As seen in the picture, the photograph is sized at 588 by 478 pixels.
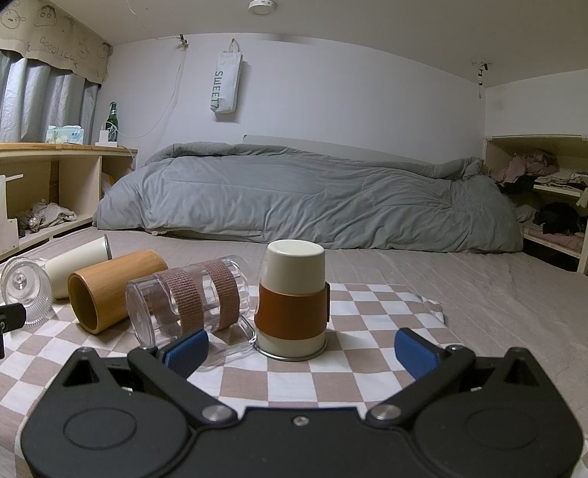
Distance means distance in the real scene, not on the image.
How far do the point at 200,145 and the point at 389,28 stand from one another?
3.436ft

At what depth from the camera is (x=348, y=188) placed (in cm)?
116.6

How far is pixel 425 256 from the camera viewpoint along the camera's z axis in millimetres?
992

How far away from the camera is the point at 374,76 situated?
1.304m

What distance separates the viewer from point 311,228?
3.388ft

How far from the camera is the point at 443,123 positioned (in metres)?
1.386

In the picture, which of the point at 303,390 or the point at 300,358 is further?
the point at 300,358

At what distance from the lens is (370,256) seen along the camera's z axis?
0.950 m

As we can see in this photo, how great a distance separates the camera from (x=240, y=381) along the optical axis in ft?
0.738

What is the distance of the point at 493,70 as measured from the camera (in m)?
1.080

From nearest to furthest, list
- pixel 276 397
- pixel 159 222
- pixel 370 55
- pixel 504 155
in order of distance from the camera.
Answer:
pixel 276 397 → pixel 159 222 → pixel 370 55 → pixel 504 155

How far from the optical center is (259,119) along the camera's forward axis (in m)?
1.333

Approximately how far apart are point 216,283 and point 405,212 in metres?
0.997

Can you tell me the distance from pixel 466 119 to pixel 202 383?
71.63 inches

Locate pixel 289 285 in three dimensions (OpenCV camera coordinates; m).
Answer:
(-0.004, 0.041, 0.255)

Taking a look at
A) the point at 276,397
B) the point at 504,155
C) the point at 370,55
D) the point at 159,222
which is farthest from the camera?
the point at 504,155

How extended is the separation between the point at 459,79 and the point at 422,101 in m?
0.339

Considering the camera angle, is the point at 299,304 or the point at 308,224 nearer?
the point at 299,304

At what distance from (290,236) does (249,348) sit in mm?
771

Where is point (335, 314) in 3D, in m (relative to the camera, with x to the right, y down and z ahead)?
(0.054, 0.098, 0.361)

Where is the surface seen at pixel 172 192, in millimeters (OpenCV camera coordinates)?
(-444, -173, 974)

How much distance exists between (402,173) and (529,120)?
0.831m

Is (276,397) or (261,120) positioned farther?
(261,120)
